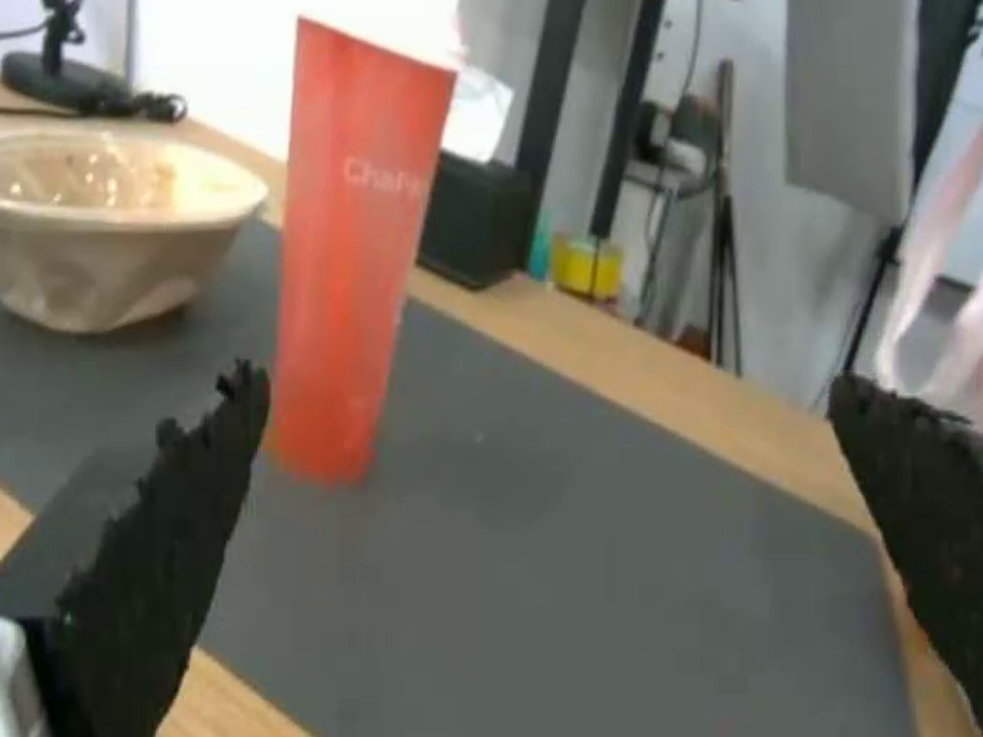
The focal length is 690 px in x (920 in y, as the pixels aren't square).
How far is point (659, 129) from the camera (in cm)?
201.1
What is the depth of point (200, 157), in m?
0.501
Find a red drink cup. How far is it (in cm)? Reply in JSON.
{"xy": [369, 105], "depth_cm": 30.1}
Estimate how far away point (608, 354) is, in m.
0.631
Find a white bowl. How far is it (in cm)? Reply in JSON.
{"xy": [96, 232], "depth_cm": 37.9}
